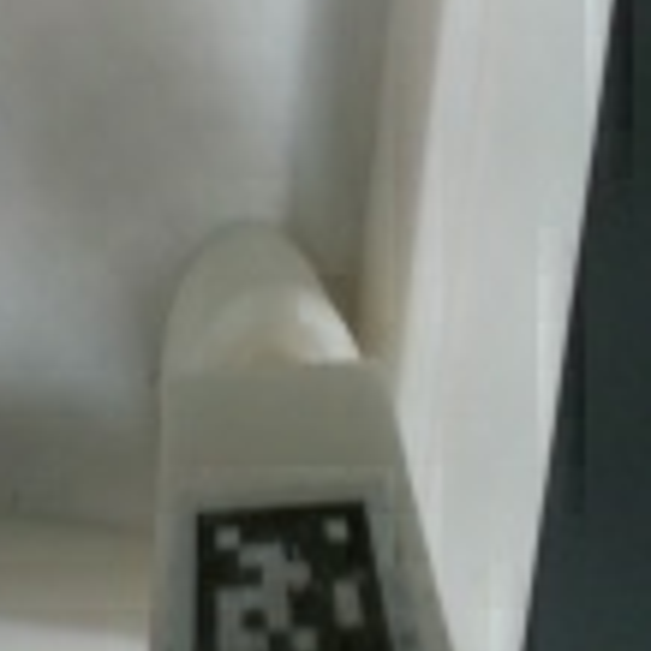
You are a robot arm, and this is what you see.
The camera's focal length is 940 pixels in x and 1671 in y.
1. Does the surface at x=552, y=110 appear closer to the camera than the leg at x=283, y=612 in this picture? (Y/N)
N
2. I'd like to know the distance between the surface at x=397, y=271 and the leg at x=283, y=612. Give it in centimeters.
6.6 cm
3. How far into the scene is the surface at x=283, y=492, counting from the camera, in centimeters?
11.3 cm
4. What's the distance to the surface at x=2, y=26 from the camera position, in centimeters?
15.5 cm
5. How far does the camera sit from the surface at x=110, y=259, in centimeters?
16.5 cm
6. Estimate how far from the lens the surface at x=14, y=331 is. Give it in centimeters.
16.2 cm
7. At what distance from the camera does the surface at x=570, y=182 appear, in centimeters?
15.8 cm
